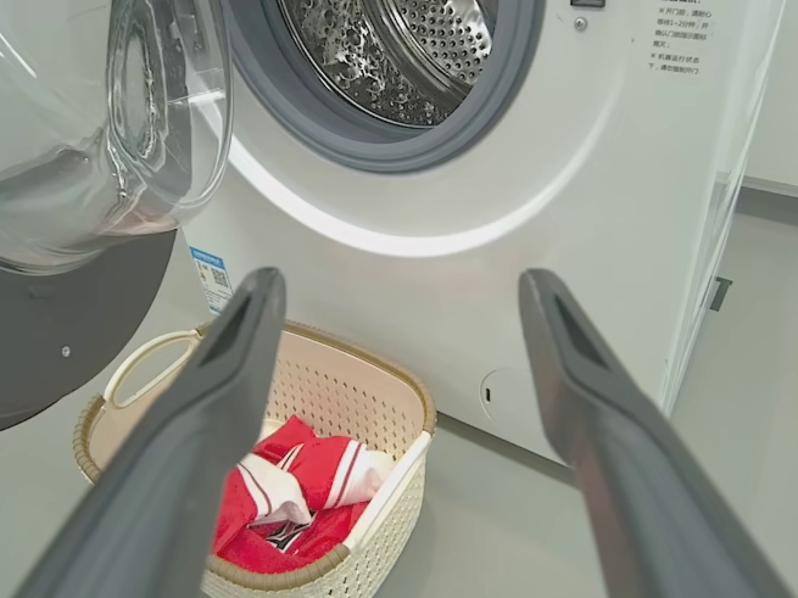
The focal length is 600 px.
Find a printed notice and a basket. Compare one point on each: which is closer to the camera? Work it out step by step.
Printed notice: pixel (685, 17), depth ≈ 33.0 cm
Basket: pixel (338, 386), depth ≈ 58.9 cm
Comparison: 33.0 < 58.9
Closer to the camera: printed notice
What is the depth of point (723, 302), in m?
0.806
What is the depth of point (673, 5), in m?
0.330
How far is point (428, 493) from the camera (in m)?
0.602
